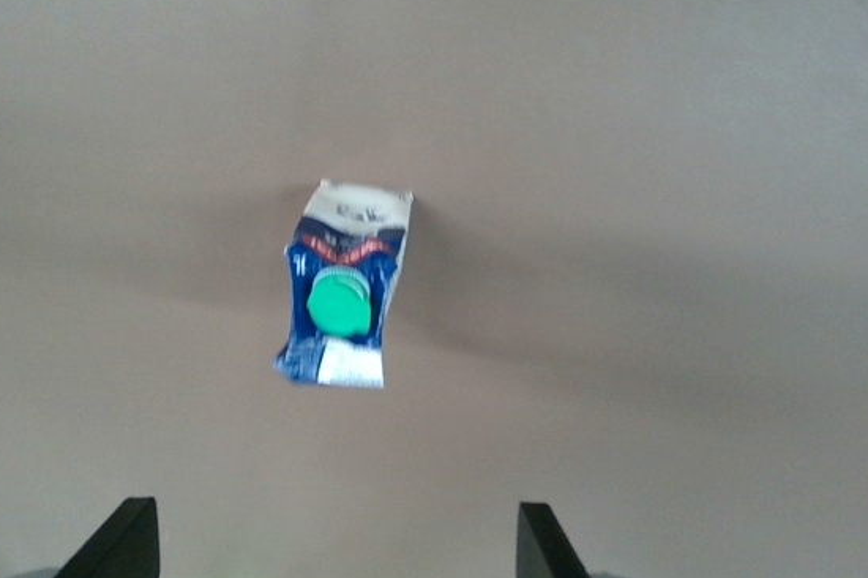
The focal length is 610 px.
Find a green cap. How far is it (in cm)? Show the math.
Pixel: (340, 308)
Opposite edges: (340, 267), (340, 337)
Apparent size = 337 - 267 = 70 px
Real size ≈ 3.7 cm
Distance = focal length · real size / apparent size = 610 · 3.7 / 70 = 32.2 cm
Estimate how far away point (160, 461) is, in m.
0.602
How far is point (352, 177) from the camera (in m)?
0.495
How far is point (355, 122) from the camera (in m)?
0.480
